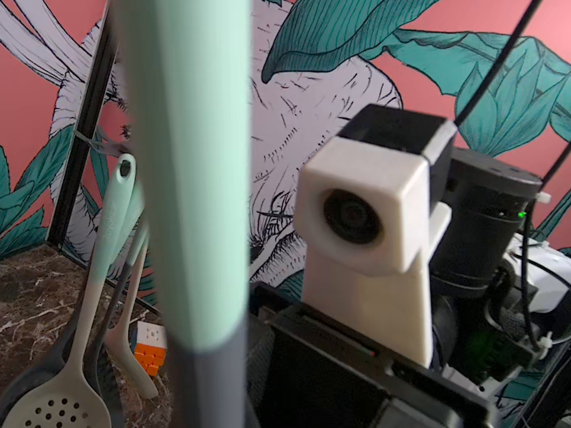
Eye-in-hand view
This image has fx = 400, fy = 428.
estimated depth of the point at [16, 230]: 80 cm.
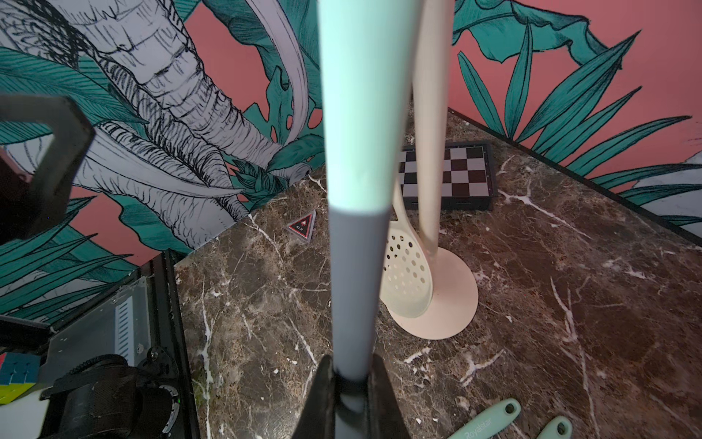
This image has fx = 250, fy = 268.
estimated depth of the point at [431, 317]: 36 cm.
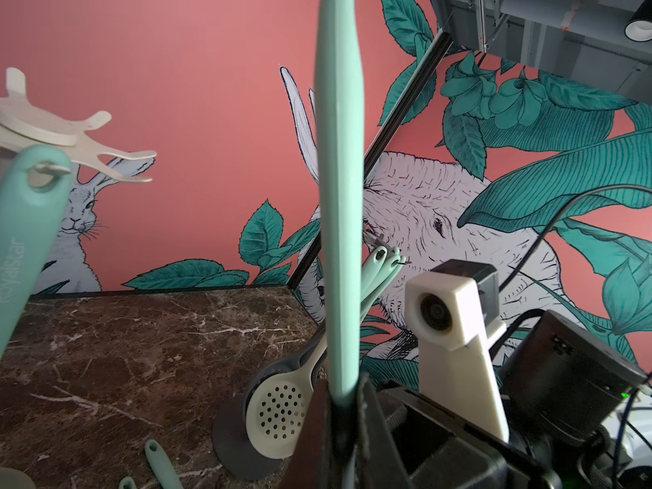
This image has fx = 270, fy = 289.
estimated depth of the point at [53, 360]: 44 cm.
